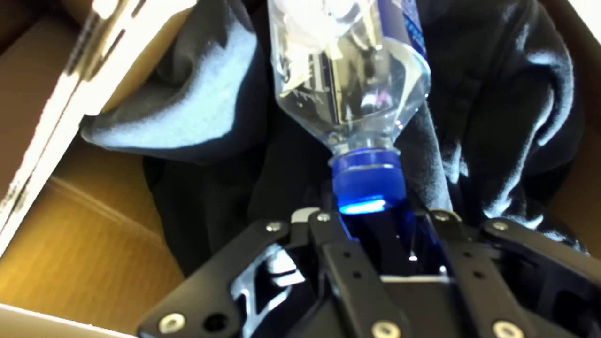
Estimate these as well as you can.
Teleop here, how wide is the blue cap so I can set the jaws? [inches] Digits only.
1.1

